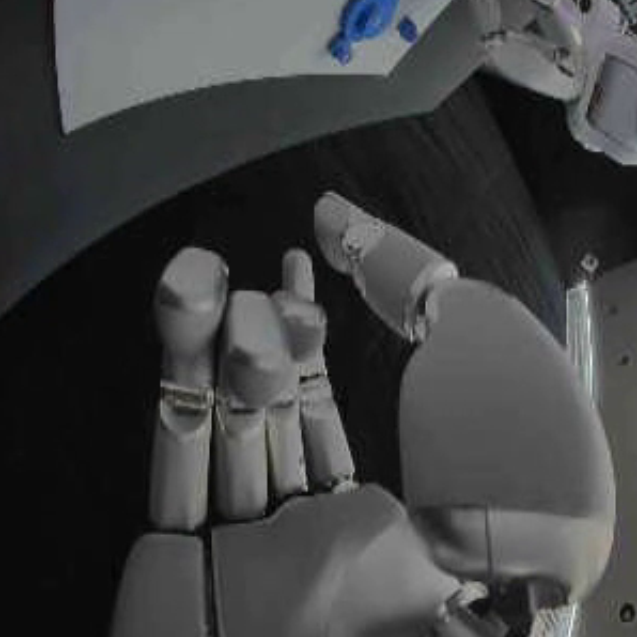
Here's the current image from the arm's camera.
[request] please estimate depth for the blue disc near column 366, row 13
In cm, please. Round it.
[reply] 19 cm
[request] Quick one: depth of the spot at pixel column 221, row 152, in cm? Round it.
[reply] 29 cm
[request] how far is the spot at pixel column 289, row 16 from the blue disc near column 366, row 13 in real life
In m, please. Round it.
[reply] 0.07 m
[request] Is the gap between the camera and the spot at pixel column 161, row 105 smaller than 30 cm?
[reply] yes
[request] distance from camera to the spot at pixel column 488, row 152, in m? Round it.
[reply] 1.69 m
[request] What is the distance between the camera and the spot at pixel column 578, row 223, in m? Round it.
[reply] 1.96 m
